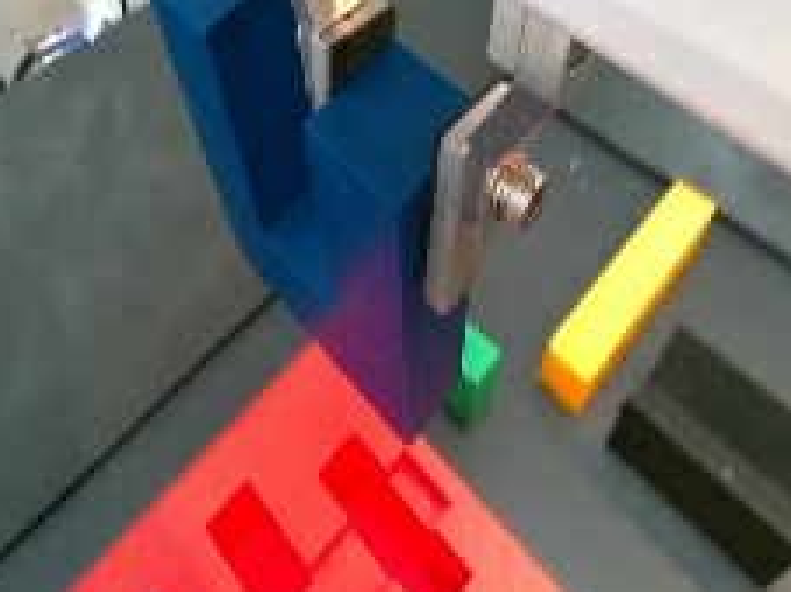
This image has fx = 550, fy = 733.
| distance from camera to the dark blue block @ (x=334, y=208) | 14.8 centimeters |
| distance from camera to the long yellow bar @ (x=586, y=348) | 41.4 centimeters |
